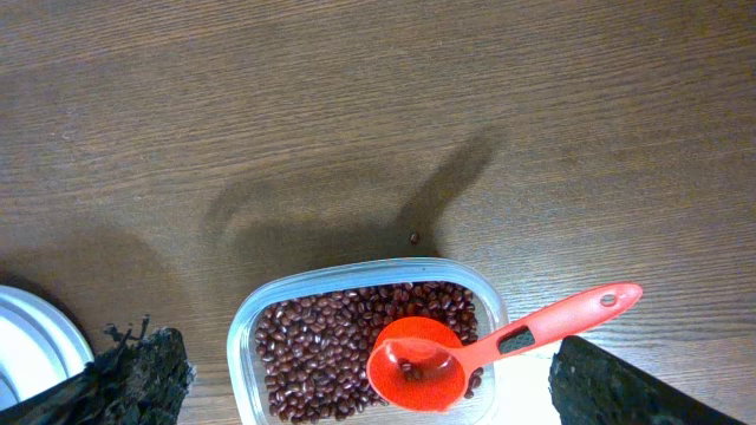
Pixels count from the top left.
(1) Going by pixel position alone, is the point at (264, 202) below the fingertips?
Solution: no
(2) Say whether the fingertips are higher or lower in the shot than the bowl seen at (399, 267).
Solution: lower
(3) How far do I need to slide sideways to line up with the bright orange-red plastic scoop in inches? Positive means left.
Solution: -0.9
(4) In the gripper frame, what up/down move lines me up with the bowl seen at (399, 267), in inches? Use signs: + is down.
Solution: 1.8
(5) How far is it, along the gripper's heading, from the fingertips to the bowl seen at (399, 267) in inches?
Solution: 4.2
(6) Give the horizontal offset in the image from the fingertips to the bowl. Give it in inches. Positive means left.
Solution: -0.5
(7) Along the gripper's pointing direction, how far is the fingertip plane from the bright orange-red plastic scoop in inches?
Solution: 3.8
